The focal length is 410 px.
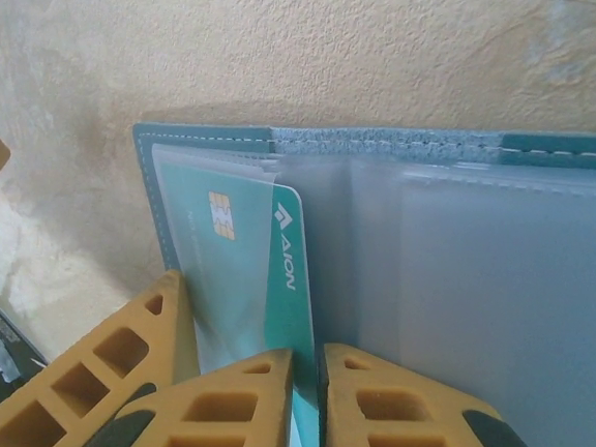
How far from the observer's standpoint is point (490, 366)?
70mm

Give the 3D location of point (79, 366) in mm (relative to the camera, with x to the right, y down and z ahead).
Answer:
(-51, 33, 96)

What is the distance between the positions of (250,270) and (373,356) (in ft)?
0.113

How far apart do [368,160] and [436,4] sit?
28mm

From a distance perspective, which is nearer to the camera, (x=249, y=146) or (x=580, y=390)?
(x=580, y=390)

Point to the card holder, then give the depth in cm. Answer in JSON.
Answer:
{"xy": [474, 282], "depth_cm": 6.7}

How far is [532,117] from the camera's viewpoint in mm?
59

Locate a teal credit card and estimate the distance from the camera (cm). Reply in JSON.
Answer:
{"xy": [258, 271], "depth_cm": 9.6}

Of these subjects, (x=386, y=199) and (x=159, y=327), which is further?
(x=159, y=327)

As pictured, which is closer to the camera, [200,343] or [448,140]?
[448,140]

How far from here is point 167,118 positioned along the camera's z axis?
0.114 metres

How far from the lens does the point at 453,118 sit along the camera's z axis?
6.6cm

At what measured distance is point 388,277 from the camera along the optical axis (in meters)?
0.080

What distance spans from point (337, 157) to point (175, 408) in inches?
2.10

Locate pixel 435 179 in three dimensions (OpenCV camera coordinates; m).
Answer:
(0.023, -0.007, 0.067)

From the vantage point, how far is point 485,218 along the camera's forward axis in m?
0.063

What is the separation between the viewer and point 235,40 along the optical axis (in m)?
0.089

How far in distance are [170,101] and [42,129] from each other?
9.0cm

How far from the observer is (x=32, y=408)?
3.46 inches
